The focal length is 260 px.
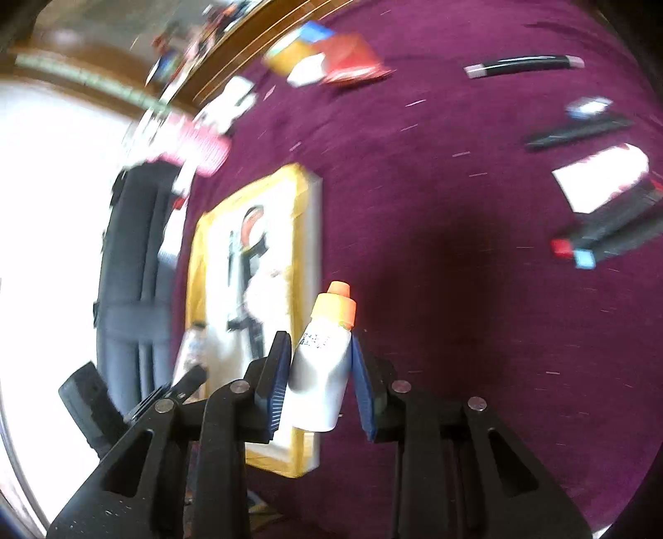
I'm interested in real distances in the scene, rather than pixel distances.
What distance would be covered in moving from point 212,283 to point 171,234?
0.878 m

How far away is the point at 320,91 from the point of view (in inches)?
12.23

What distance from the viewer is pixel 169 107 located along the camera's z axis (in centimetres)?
104.2

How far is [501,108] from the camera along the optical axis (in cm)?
15.6

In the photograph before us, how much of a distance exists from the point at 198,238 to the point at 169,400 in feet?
0.991

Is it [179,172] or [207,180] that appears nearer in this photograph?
[207,180]

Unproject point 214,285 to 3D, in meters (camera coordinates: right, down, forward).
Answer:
(-0.146, 0.020, 0.338)

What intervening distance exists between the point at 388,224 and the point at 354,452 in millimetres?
210

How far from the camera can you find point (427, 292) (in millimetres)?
184

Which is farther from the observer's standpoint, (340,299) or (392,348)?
(392,348)

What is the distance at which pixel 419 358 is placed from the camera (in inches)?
6.97

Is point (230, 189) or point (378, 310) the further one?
point (230, 189)

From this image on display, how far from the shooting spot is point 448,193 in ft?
0.607

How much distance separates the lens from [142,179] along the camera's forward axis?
111.4 centimetres

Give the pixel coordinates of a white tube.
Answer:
[600,178]

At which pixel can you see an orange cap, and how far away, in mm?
(334, 309), 115 mm

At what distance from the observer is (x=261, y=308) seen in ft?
0.847

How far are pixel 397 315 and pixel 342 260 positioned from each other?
7.4 cm

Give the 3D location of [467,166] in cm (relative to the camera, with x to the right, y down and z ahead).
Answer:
(12.6, -9.0, 17.7)

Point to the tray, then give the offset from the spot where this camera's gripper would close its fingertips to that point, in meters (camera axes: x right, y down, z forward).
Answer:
(308, 216), offset (-0.010, -0.087, 0.098)
